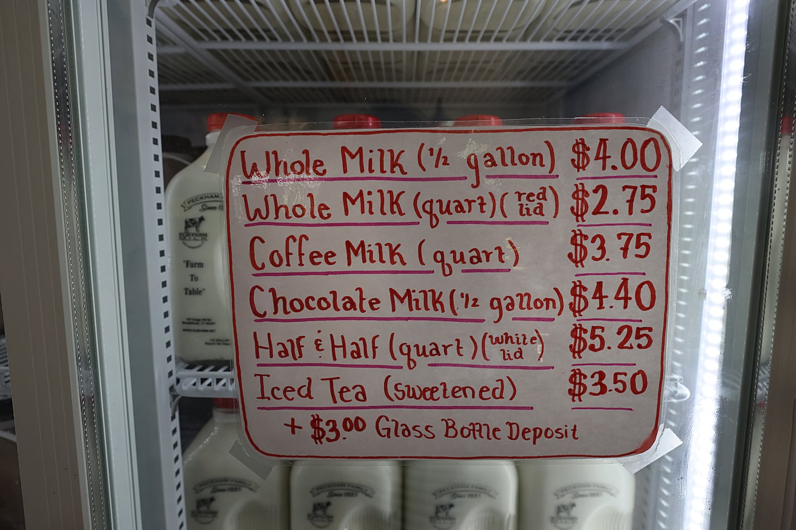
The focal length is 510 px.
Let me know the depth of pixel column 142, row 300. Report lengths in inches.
Close to 20.4 in.
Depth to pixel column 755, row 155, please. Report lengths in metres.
Around 0.488 m.
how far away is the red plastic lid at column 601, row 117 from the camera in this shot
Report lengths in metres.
Around 0.493 m.
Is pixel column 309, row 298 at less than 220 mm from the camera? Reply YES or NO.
NO
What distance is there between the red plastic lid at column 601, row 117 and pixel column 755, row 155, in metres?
I'd say 0.150 m.
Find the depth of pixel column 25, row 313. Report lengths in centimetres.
Roughly 44.1 cm.
